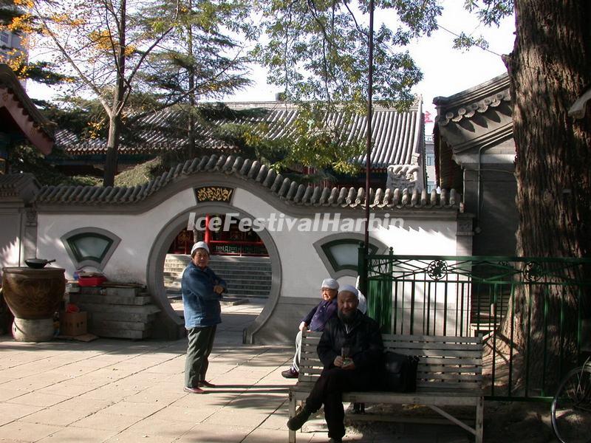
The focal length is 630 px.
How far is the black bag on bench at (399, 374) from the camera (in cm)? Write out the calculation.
Edge pixels: (401, 353), (401, 392)
Real size ≈ 29.9 cm
Apparent size = 392 - 353 = 39 px
Depth = focal length * real size / apparent size = 630 * 29.9 / 39 = 483.0 cm
